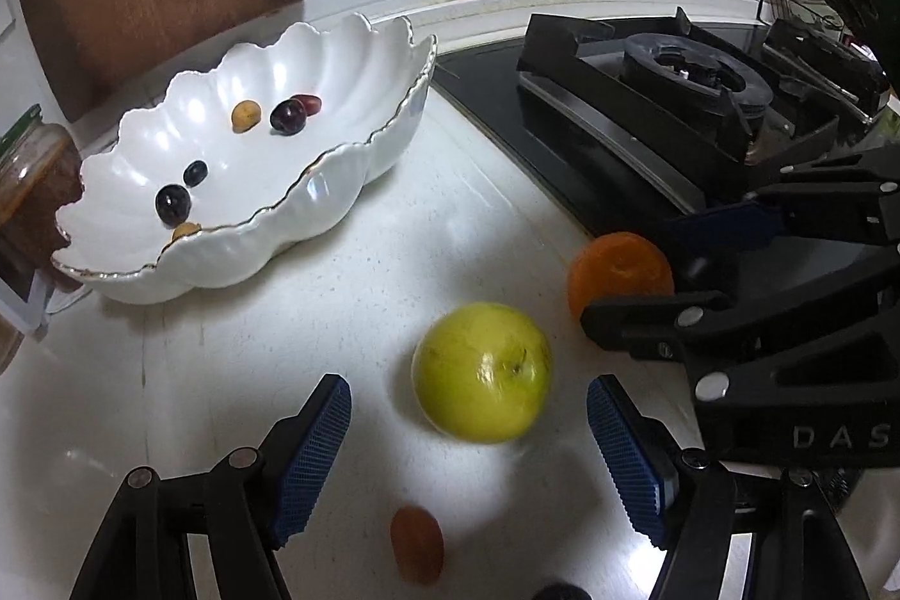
1. How far is the bowl at (x=272, y=189) from the green apple at (x=481, y=366)?
roughly 0.196 meters
2. How much jaw opening does the green apple require?
Around 0.043 meters, I'd say.
3. If you measured from the camera, would the green apple or the bowl be closer?
The green apple is in front.
